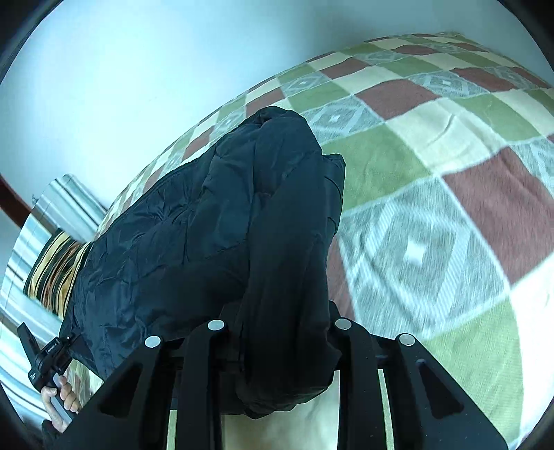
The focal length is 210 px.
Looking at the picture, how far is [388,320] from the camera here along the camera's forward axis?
0.316ft

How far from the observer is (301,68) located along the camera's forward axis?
0.434 meters

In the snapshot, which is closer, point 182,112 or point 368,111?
point 368,111

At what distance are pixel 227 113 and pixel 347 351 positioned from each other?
567 mm

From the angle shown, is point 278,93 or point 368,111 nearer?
point 368,111

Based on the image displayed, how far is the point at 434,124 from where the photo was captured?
14.8cm

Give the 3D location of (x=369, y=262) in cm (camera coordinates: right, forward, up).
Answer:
(5.5, 12.1, -1.9)

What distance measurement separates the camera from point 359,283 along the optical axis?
0.386ft

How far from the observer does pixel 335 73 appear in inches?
12.71

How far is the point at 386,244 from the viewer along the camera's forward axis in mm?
121

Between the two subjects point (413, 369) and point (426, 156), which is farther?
point (426, 156)

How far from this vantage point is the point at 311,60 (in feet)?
1.471

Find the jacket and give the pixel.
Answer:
[194, 222]

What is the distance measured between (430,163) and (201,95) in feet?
2.359

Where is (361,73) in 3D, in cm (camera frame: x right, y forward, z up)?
(14.4, 27.8, 28.2)

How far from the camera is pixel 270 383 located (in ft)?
0.236

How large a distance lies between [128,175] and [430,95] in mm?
1134

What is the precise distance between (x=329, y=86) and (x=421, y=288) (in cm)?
34.8
